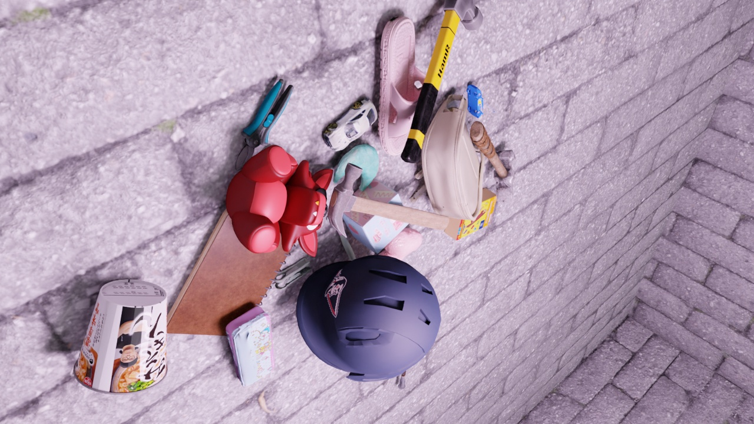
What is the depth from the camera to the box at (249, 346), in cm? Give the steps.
Edges: (244, 313), (262, 378)
Actual size across the line of sight ≈ 12.4 cm
Size in pixels = √((262 − 244)² + (378 − 313)²) = 67 px
Focal length ≈ 540 px
Distance from the camera = focal length × actual size ÷ size in pixels = 540 × 12.4 ÷ 67 = 99.9 cm
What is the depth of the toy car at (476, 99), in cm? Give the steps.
Edges: (474, 85), (476, 117)
Actual size across the line of sight ≈ 6.7 cm
Size in pixels = √((476 − 474)² + (117 − 85)²) = 32 px
Distance from the camera = focal length × actual size ÷ size in pixels = 540 × 6.7 ÷ 32 = 113.1 cm
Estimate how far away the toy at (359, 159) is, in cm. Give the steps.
Edges: (360, 144), (360, 191)
Actual size across the line of sight ≈ 8.3 cm
Size in pixels = 191 − 144 = 47 px
Distance from the camera = focal length × actual size ÷ size in pixels = 540 × 8.3 ÷ 47 = 95.4 cm
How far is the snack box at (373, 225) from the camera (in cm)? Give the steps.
Edges: (353, 237), (397, 193)
Actual size across the line of sight ≈ 11.8 cm
Size in pixels = √((397 − 353)² + (237 − 193)²) = 62 px
Distance from the camera = focal length × actual size ÷ size in pixels = 540 × 11.8 ÷ 62 = 102.8 cm
